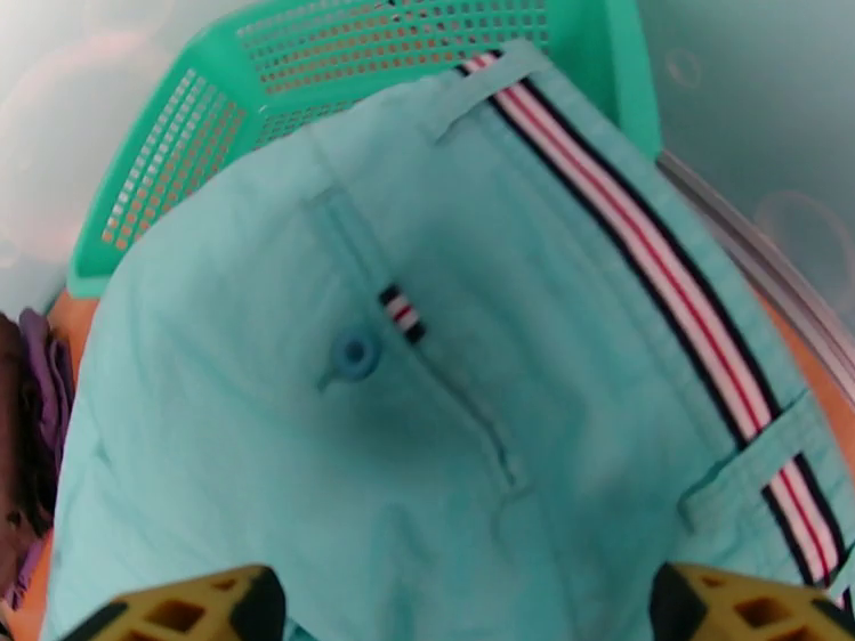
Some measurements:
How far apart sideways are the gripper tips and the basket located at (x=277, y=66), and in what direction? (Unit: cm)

16.4 cm to the left

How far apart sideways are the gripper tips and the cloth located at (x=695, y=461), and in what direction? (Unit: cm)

6.0 cm to the right

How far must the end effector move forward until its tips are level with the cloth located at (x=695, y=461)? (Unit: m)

approximately 0.035 m

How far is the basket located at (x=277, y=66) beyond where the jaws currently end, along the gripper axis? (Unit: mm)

approximately 343 mm

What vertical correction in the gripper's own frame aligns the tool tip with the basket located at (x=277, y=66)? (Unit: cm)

15.6 cm up

